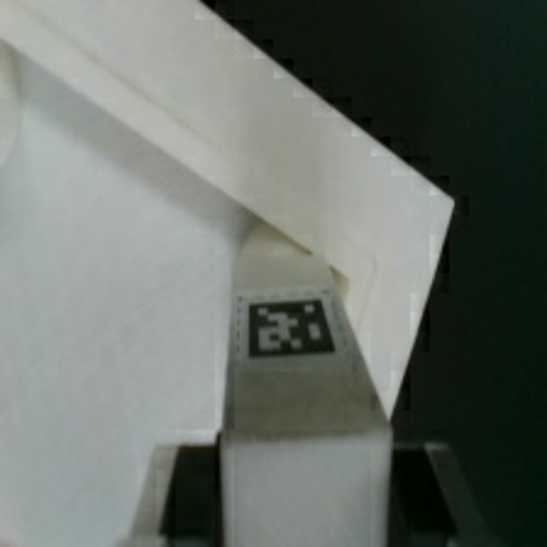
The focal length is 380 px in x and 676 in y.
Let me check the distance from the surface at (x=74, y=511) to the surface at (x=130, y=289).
63 millimeters

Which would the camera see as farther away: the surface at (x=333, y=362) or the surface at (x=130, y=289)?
The surface at (x=130, y=289)

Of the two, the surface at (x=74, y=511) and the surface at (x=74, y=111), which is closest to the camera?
The surface at (x=74, y=111)

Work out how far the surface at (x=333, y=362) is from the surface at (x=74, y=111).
111 millimeters

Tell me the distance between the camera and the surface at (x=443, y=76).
150 millimeters

